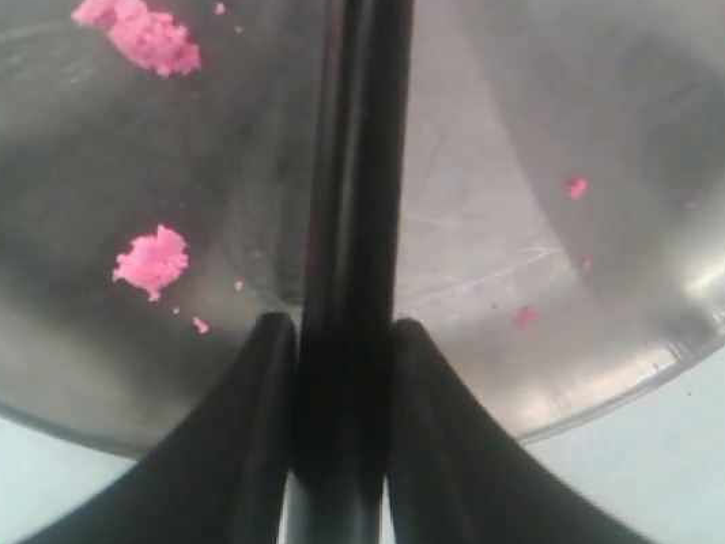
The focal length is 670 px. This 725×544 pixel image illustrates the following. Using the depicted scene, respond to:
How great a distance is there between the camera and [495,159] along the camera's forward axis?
14.4 cm

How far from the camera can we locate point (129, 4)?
0.116 meters

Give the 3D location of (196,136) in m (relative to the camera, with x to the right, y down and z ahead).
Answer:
(-0.032, -0.026, 0.128)

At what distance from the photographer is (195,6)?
11.8cm

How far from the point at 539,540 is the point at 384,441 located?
0.056m

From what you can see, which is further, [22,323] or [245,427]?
[22,323]

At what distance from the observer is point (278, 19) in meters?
0.121

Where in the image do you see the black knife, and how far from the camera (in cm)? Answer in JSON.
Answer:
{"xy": [354, 132], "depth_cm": 11.4}

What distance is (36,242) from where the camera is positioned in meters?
0.130

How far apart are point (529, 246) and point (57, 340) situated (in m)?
0.103

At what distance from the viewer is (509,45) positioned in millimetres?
134

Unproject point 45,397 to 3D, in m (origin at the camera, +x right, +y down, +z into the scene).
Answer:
(-0.064, 0.025, 0.138)

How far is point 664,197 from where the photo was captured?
0.156m

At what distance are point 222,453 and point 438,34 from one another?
90 millimetres

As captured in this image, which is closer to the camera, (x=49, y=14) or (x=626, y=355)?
(x=49, y=14)

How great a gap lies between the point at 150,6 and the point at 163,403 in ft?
0.262

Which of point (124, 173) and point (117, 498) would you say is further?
point (124, 173)

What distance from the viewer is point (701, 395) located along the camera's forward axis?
7.60 inches
